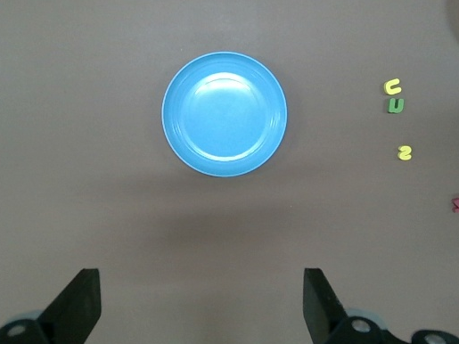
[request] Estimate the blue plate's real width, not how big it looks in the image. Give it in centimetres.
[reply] 19.8
